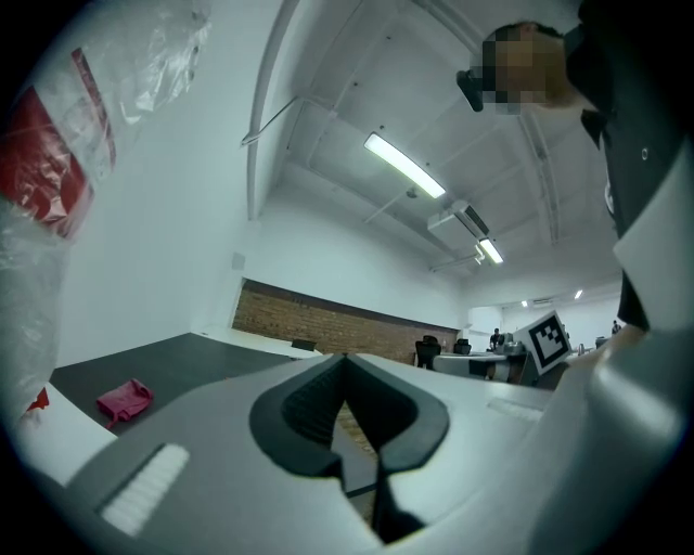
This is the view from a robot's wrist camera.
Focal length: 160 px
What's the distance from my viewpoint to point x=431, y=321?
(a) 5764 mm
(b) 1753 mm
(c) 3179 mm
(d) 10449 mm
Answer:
(c) 3179 mm
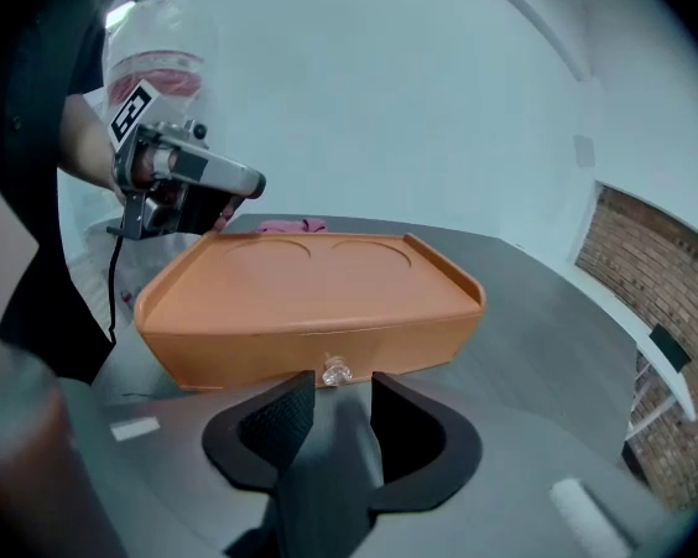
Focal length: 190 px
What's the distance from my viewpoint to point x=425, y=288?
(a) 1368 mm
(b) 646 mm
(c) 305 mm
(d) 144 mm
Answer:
(d) 144 mm
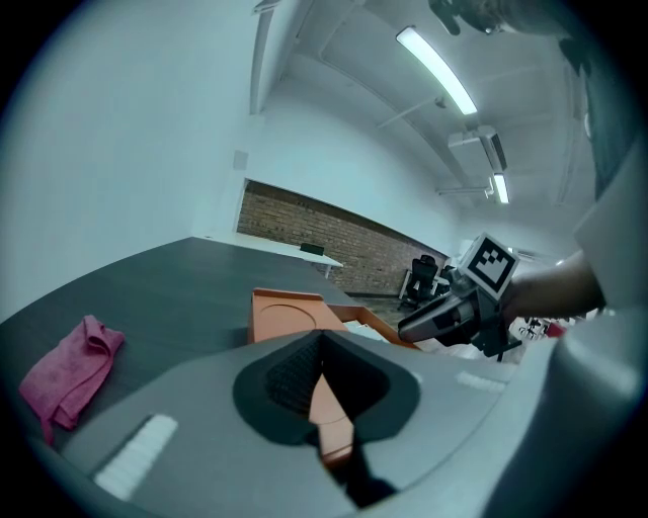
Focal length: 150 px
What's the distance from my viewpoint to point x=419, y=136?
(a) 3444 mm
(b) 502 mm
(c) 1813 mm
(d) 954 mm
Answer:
(c) 1813 mm
